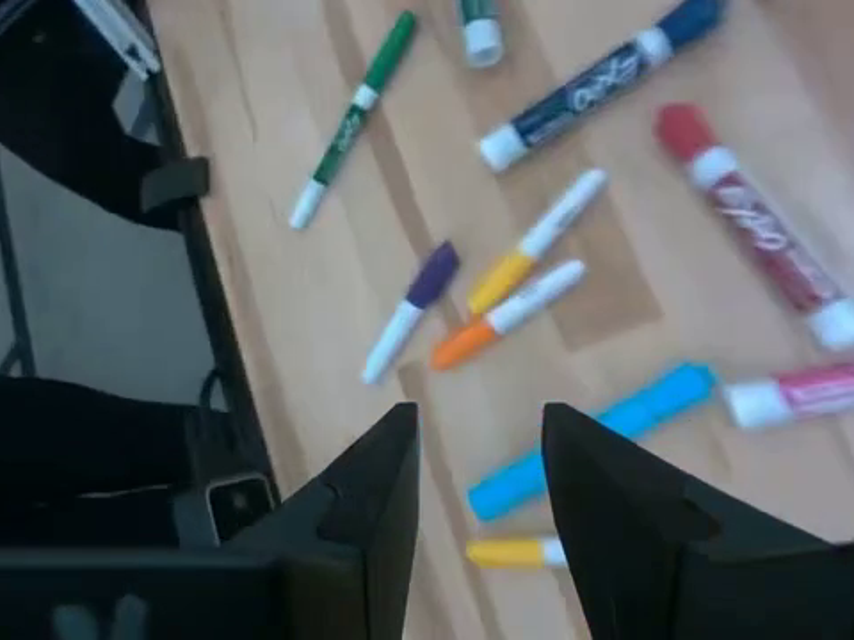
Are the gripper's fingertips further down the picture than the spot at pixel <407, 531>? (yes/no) No.
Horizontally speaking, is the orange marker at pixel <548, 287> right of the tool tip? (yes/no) Yes.
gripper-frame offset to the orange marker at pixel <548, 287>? Right by 0.048 m, down by 0.024 m, forward by 0.166 m.
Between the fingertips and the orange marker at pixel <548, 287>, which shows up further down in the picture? The fingertips.
